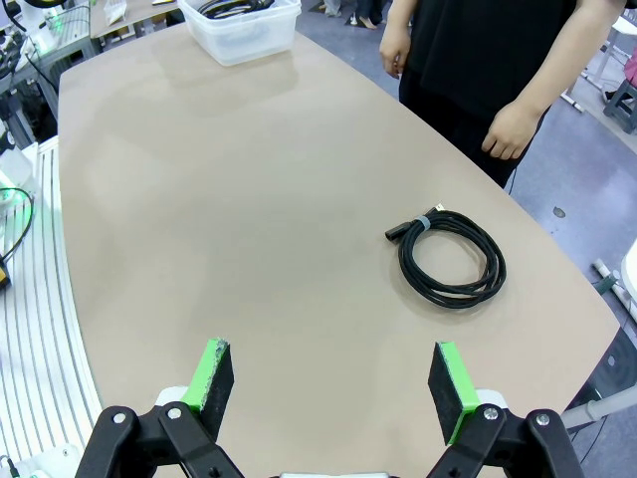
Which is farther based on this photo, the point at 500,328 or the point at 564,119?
the point at 564,119

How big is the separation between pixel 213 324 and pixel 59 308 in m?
0.383

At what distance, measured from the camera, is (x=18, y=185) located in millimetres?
661

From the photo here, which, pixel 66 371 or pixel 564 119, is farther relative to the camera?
pixel 564 119

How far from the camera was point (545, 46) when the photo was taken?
51.4 cm

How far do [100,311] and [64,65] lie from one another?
2.122 metres

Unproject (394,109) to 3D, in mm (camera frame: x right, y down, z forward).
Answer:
(133, -244, 597)

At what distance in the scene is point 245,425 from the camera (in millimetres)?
316

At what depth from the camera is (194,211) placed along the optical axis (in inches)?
18.10

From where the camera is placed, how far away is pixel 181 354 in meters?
0.353

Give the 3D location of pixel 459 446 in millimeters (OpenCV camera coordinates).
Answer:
(35, 50, 75)

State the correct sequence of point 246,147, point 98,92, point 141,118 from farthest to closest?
point 98,92, point 141,118, point 246,147

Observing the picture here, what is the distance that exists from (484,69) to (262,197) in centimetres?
53.8

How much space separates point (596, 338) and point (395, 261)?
0.980 feet

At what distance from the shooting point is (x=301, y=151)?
52.5cm

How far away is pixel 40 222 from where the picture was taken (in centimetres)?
62.7

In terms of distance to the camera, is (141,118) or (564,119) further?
(564,119)

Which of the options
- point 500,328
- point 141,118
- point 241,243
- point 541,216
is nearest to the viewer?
point 500,328

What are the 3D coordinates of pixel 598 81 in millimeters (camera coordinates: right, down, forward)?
(2856, -1694, 2574)

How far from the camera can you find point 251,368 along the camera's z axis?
0.348m

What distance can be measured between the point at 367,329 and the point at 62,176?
0.554m

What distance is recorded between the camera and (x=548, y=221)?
1.608m

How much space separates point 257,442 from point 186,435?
26.7 cm
